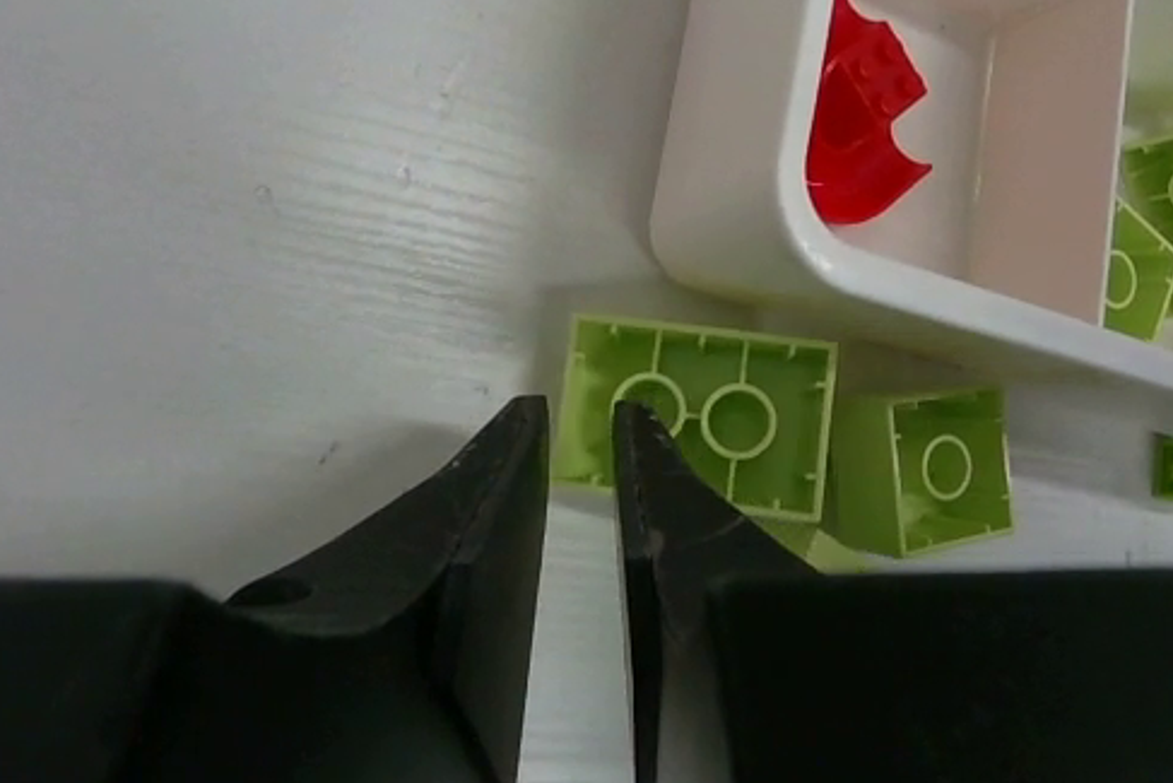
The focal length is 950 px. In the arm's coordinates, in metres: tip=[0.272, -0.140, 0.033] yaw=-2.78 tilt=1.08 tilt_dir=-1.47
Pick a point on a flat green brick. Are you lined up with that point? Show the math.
Flat green brick: at (704, 415)
Spot straight below the gripper: (572, 420)
Offset right in the image ≈ 0.022 m
Offset up in the image ≈ 0.000 m
Image right, in the arm's axes = (cos(yaw), sin(yaw)) = (cos(-2.78), sin(-2.78)) = (-0.935, -0.354)
Image up, in the arm's axes = (-sin(yaw), cos(yaw)) = (0.354, -0.935)
Move = offset right × image right + offset up × image up = 0.022 × (-0.935, -0.354) + 0.000 × (0.354, -0.935) = (-0.021, -0.008) m
New position = tip + move = (0.272, -0.140) + (-0.021, -0.008) = (0.251, -0.148) m
Distance to move = √((-0.021)² + (-0.008)²) = 0.022 m
Lined up (within 0.02 m)? 0.022 ≥ 0.02, so no
